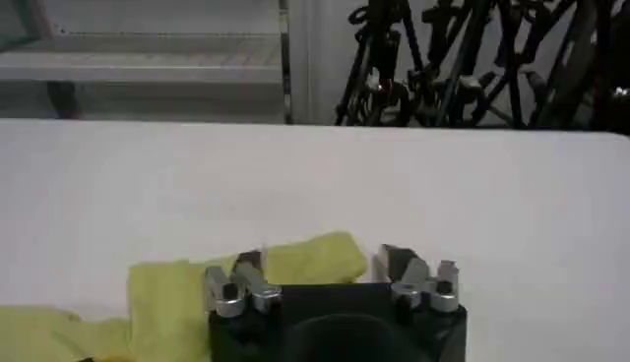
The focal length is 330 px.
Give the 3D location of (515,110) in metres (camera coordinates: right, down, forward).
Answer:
(0.616, -0.240, 1.014)

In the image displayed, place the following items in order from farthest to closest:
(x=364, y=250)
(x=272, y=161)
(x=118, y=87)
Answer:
(x=118, y=87)
(x=272, y=161)
(x=364, y=250)

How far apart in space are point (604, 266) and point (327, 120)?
3.979 ft

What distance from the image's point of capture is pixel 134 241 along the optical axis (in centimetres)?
24.6

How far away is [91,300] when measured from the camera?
20.4cm

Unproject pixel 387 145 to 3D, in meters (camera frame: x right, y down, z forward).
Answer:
(0.077, -0.048, 0.368)

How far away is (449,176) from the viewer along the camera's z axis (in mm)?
317

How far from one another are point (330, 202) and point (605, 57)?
980 millimetres

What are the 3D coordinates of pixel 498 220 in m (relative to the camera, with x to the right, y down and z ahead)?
(0.147, 0.027, 0.265)

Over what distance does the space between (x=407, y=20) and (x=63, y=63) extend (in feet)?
3.10

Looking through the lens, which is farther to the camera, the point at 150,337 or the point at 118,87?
the point at 118,87

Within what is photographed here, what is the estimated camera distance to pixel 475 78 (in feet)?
3.31

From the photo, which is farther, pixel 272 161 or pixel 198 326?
pixel 272 161

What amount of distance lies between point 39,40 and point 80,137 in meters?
1.05

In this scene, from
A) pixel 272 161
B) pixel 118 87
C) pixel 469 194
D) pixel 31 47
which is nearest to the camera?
pixel 469 194

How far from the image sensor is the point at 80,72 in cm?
84.6

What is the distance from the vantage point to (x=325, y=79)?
4.298ft

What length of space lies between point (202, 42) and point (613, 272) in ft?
3.70

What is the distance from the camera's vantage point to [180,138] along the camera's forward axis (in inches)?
15.00

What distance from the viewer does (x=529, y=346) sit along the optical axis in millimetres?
180

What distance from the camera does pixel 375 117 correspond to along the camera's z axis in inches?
34.99

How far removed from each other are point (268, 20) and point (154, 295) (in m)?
1.10

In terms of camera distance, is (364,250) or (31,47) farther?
(31,47)
